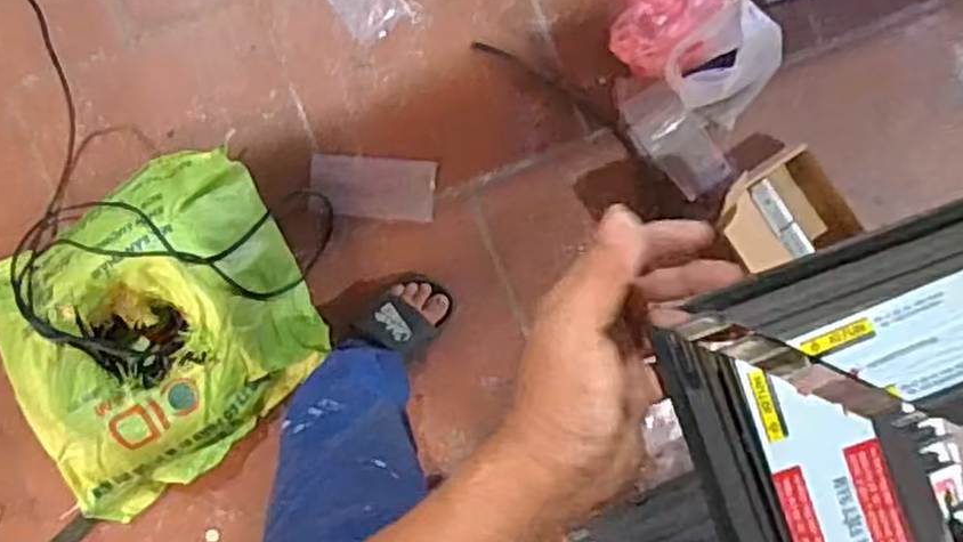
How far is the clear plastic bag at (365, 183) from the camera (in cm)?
123.8
